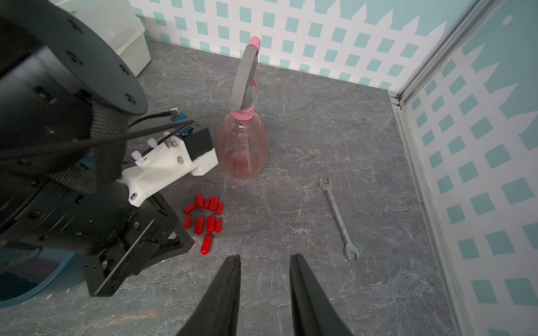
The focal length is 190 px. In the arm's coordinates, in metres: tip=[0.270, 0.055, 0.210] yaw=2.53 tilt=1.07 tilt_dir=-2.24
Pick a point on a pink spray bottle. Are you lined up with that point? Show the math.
Pink spray bottle: pixel (243, 146)
Going straight down, the gripper lands at: (249, 290)
Error right in the image ~ -0.023 m
Error up in the image ~ 0.165 m
Image right, in the arm's axes = (cos(yaw), sin(yaw)) = (cos(2.53), sin(2.53)) = (-0.819, 0.574)
Image up, in the arm's axes = (-sin(yaw), cos(yaw)) = (-0.574, -0.819)
Move = error right * image right + error up * image up = -0.023 * (-0.819, 0.574) + 0.165 * (-0.574, -0.819) = (-0.076, -0.148) m
Target = tip + move = (0.270, 0.055) + (-0.076, -0.148) = (0.194, -0.093) m
Distance to move = sqrt((-0.076)**2 + (-0.148)**2) = 0.166 m
Lined up (within 0.02 m)? 0.166 >= 0.02, so no
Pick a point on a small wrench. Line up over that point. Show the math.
Small wrench: pixel (338, 215)
Going straight down, the gripper lands at: (249, 290)
Error right in the image ~ 0.147 m
Error up in the image ~ 0.104 m
Image right, in the arm's axes = (cos(yaw), sin(yaw)) = (cos(2.53), sin(2.53)) = (-0.819, 0.574)
Image up, in the arm's axes = (-sin(yaw), cos(yaw)) = (-0.574, -0.819)
Move = error right * image right + error up * image up = 0.147 * (-0.819, 0.574) + 0.104 * (-0.574, -0.819) = (-0.180, -0.001) m
Target = tip + move = (0.270, 0.055) + (-0.180, -0.001) = (0.090, 0.054) m
Distance to move = sqrt((-0.180)**2 + (-0.001)**2) = 0.180 m
Already lined up (within 0.02 m)? 0.180 >= 0.02, so no
